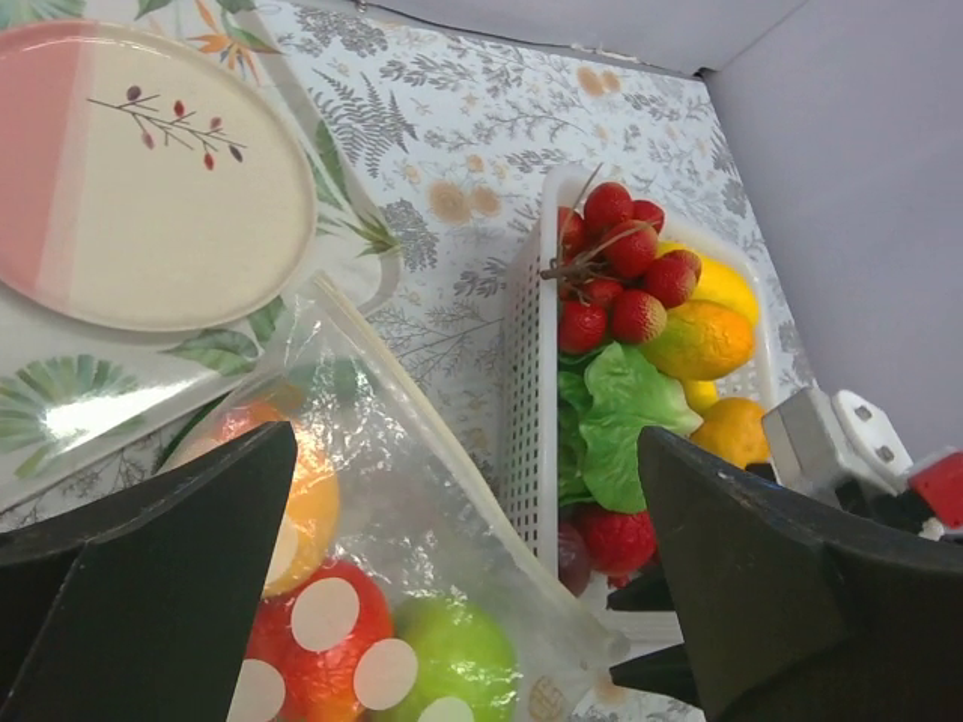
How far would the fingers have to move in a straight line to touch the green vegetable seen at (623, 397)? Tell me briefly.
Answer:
It's 27.7 cm.
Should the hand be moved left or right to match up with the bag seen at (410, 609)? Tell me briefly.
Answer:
Left, no doubt.
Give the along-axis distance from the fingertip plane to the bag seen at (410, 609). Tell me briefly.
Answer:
Close to 1.3 cm.
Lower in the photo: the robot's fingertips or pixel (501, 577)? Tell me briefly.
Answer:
In the photo, pixel (501, 577) appears lower than the robot's fingertips.
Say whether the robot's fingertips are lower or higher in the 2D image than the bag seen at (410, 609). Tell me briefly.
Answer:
In the 2D image, the robot's fingertips appear higher than the bag seen at (410, 609).
